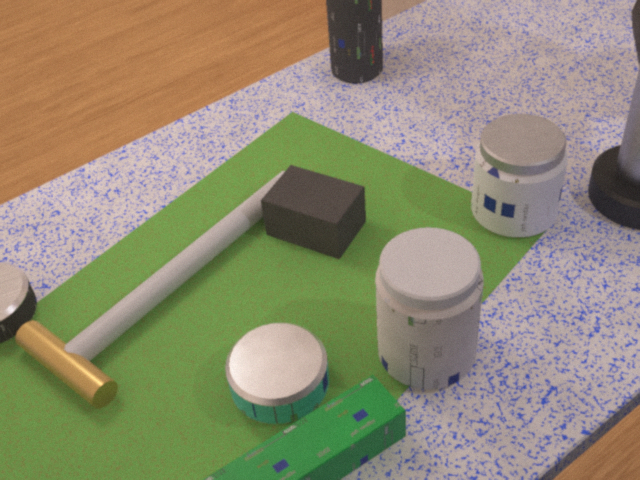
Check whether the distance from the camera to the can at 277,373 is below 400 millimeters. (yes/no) no
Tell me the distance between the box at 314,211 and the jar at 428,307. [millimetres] ~205 millimeters
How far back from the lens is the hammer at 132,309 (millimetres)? ~741 millimeters
